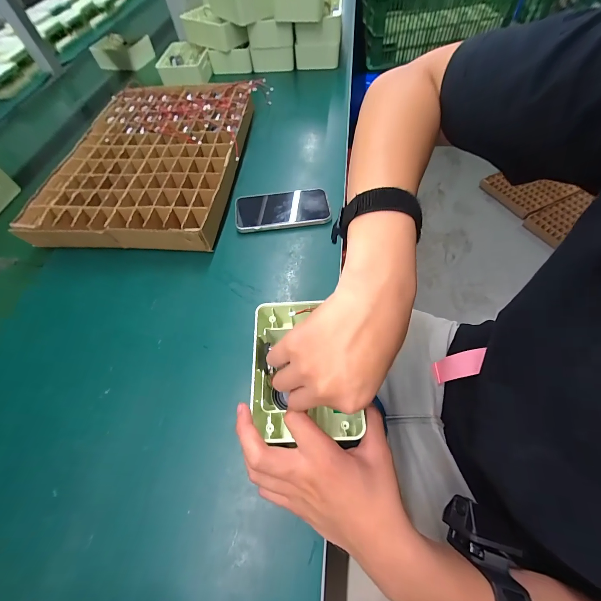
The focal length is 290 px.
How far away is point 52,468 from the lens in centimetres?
29.2

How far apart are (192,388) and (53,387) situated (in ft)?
0.537

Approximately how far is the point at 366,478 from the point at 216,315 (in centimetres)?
24.8

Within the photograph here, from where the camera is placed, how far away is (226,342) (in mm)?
356

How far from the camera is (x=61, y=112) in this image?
34.70 inches

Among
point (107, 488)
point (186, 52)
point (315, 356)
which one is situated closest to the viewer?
point (315, 356)

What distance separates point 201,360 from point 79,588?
20.9 centimetres

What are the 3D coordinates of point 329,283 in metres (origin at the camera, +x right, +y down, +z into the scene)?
(0.041, -0.024, 0.399)

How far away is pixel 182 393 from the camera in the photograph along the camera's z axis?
0.323m

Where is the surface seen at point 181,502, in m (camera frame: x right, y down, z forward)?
(-0.112, 0.191, 0.273)

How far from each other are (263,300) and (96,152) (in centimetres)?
42.9

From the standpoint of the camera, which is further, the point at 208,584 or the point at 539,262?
the point at 539,262

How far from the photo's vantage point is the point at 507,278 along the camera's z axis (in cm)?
120.8

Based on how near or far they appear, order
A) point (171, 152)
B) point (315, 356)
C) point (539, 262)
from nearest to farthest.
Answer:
point (315, 356) < point (171, 152) < point (539, 262)

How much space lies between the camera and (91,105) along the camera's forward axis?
86.6cm

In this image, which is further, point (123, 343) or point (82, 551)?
point (123, 343)

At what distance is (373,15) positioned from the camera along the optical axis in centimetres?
131.2

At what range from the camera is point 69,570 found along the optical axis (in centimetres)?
24.8

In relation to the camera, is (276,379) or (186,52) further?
(186,52)

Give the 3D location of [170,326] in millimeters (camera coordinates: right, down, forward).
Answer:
(-165, 33, 365)

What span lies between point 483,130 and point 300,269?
247 mm

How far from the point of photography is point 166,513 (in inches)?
10.54

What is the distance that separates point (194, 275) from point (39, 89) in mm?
929
